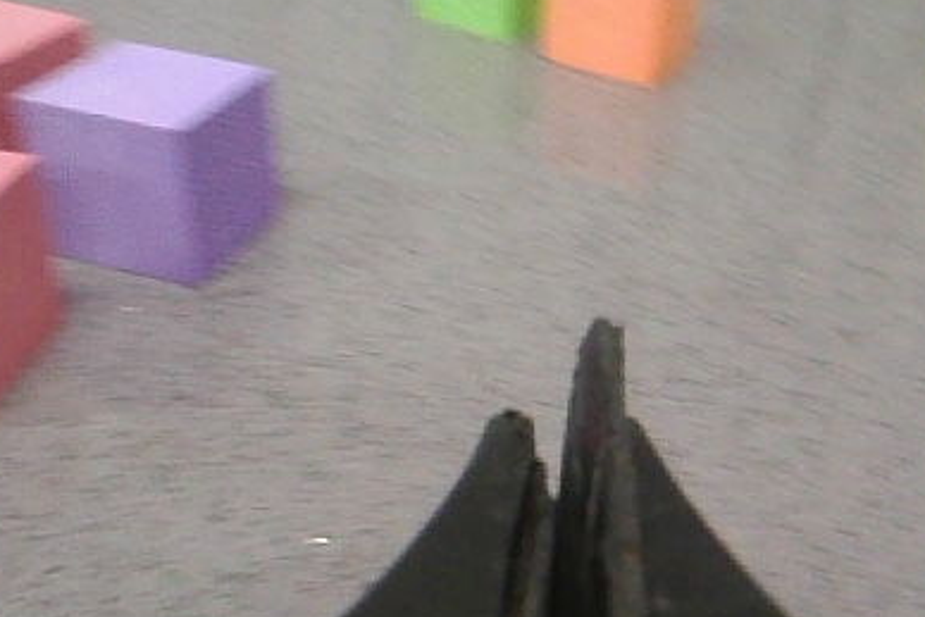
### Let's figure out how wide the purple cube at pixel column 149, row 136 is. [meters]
0.088 m

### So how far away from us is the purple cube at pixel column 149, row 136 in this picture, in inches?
15.1 in

